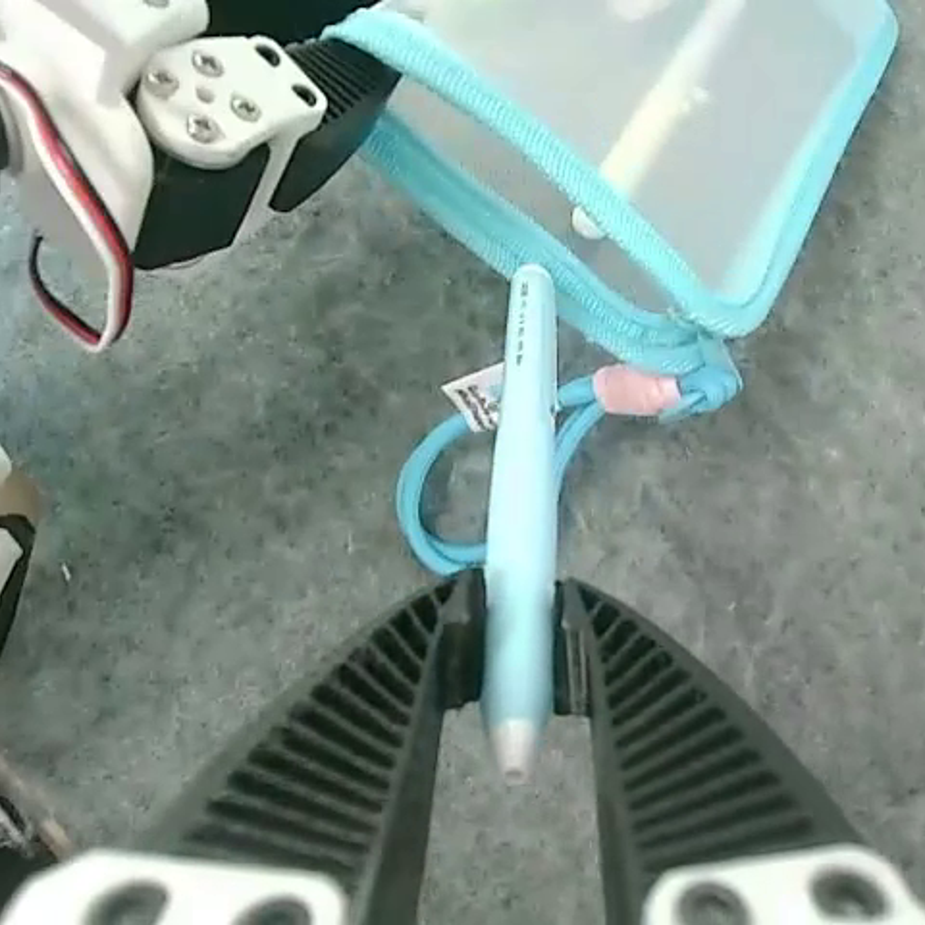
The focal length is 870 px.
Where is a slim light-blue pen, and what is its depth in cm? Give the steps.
Pixel: (521, 530)
Endpoints: (487, 522), (555, 524)
Size in pixels = √((555 - 487)² + (524 - 522)²) = 68 px
True size ≈ 1.1 cm
Depth = focal length · true size / size in pixels = 870 · 1.1 / 68 = 14.1 cm
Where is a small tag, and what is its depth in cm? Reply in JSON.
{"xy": [482, 386], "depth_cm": 26.0}
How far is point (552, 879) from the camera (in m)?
0.271
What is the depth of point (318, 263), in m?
0.291
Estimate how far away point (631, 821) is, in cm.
8.4
